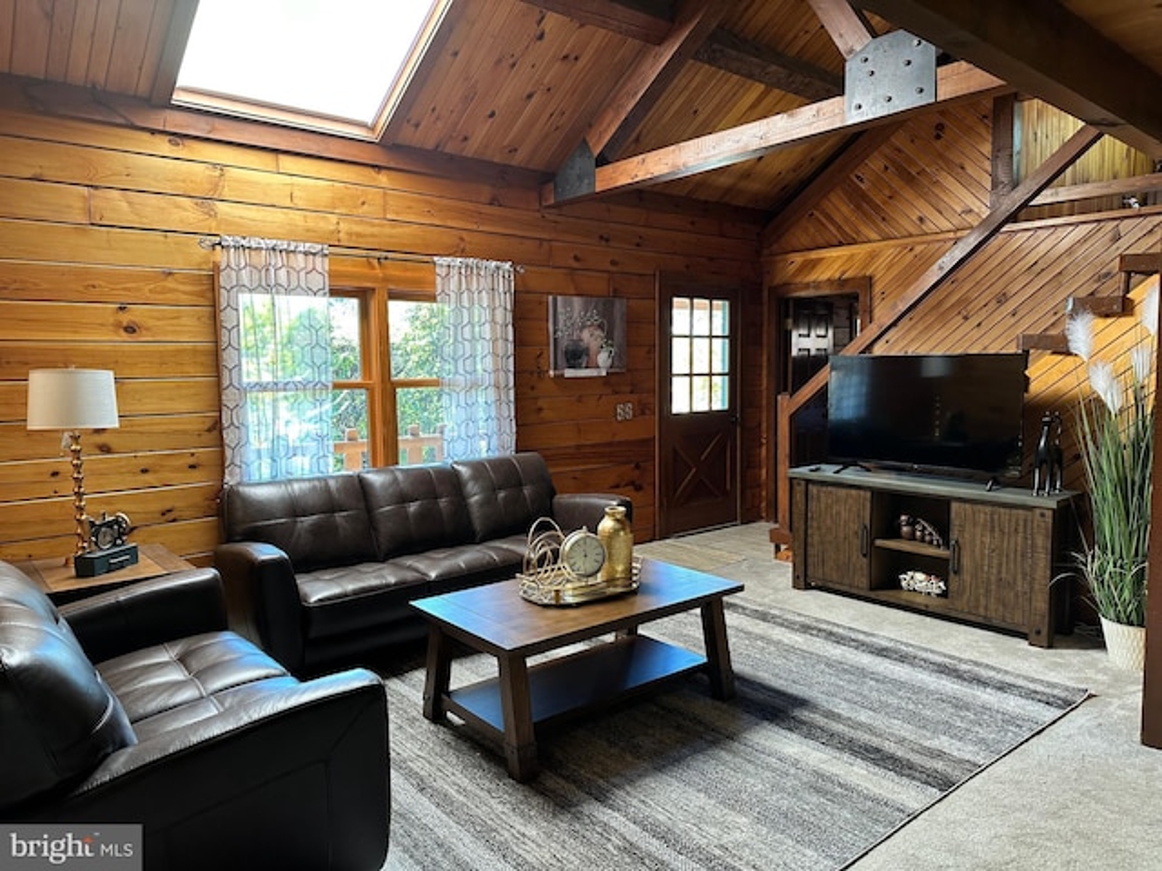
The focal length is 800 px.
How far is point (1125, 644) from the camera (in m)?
3.59
